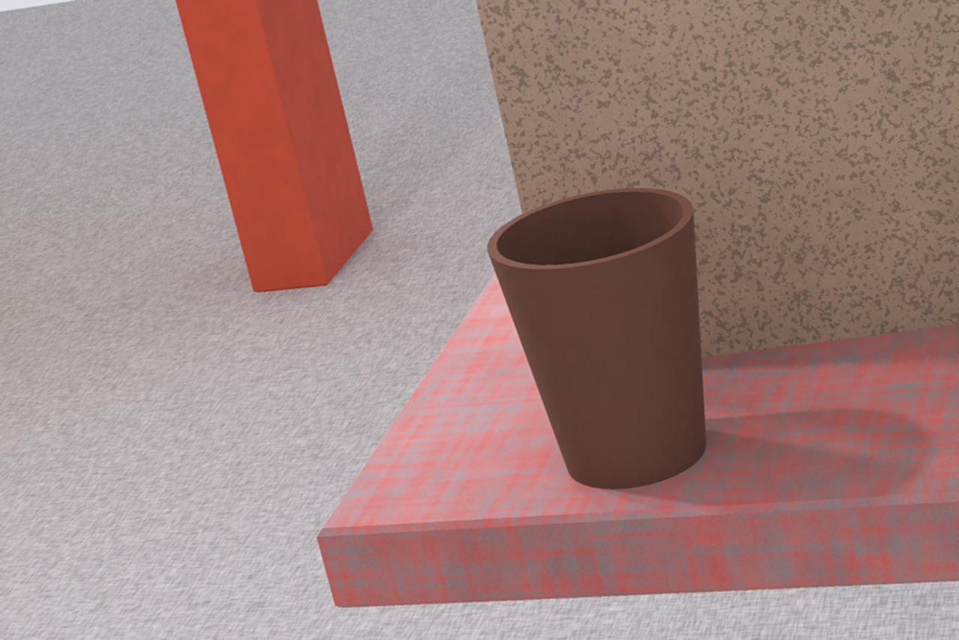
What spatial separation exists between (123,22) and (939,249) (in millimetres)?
5007

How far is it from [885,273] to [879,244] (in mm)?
11

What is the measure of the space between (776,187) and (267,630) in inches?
70.64

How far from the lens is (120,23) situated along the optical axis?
5.584 meters

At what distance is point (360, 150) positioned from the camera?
4.112 metres

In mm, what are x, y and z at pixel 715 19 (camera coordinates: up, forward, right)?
(99, 730, 78)

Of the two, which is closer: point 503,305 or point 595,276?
point 595,276

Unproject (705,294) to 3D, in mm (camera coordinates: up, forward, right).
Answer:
(9, 770, 78)

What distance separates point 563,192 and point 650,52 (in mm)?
59

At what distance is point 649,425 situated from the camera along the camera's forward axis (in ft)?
2.256

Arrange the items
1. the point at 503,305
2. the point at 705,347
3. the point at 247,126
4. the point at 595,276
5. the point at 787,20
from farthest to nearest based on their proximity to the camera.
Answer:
the point at 247,126
the point at 503,305
the point at 705,347
the point at 787,20
the point at 595,276

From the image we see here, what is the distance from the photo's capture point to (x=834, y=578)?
0.672 metres

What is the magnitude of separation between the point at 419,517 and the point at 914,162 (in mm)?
203

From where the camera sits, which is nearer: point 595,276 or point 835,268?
point 595,276

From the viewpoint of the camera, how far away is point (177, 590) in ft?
8.547

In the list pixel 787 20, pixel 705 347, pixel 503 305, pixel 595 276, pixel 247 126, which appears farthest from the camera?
pixel 247 126

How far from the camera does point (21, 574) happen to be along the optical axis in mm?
2737

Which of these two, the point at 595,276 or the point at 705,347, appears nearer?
the point at 595,276

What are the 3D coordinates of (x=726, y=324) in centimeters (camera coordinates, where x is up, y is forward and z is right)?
(-0.2, 77.3, 8.6)

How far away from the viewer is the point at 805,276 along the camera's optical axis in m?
0.761

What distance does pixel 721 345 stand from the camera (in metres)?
0.777

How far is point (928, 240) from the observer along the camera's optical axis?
749mm

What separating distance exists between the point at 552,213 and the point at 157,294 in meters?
2.935
